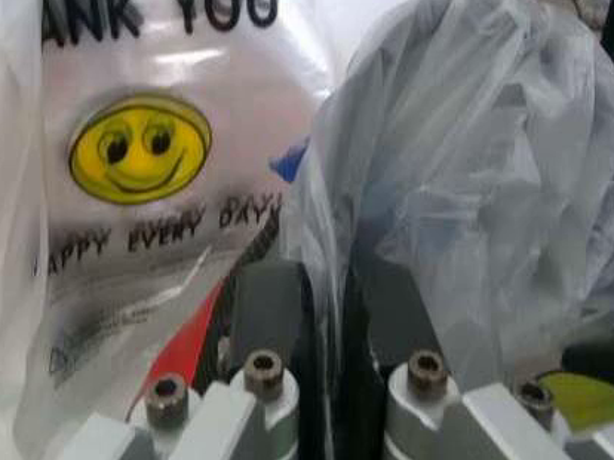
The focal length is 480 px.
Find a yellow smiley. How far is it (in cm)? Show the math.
Position in the image: (144, 147)
Opposite edges: (71, 149), (208, 149)
Apparent size = 208 − 71 = 137 px
Real size ≈ 10.7 cm
Depth = focal length × real size ÷ apparent size = 480 × 10.7 ÷ 137 = 37.5 cm
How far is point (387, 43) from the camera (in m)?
0.134
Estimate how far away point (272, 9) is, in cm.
36.0
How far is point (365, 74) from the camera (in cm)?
13.0
